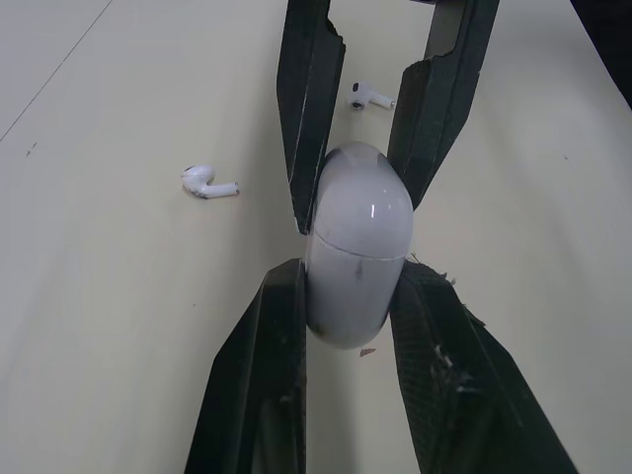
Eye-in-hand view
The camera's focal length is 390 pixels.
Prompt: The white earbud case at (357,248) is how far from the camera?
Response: 7.3cm

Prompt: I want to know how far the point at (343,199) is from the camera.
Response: 7.6cm

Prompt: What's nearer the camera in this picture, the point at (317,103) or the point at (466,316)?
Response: The point at (466,316)

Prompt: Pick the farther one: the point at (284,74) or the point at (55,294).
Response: The point at (55,294)

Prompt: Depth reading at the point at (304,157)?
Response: 9.4cm

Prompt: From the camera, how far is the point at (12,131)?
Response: 24.8cm

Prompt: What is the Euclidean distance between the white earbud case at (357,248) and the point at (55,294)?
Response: 17.4cm

